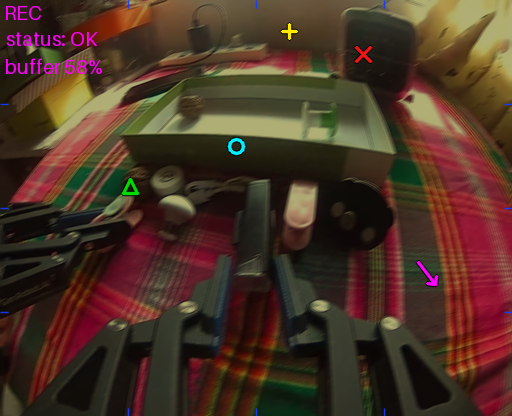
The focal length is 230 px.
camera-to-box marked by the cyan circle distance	7 inches.
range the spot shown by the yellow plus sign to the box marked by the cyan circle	21 inches.
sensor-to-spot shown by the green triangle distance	7 inches.
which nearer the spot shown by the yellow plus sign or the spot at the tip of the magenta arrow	The spot at the tip of the magenta arrow.
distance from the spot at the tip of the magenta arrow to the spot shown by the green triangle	10 inches.
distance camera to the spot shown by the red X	10 inches.
